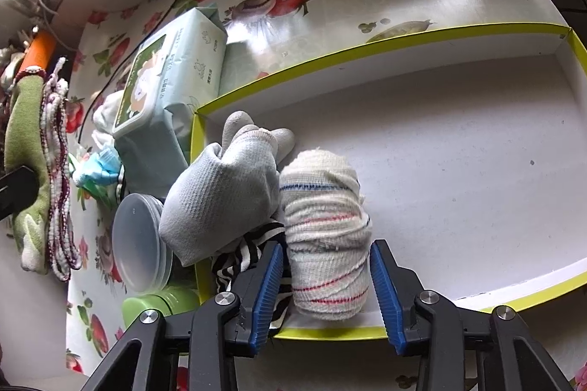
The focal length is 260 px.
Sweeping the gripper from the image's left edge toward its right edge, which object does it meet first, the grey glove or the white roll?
the grey glove
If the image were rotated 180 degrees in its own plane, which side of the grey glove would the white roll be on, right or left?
left
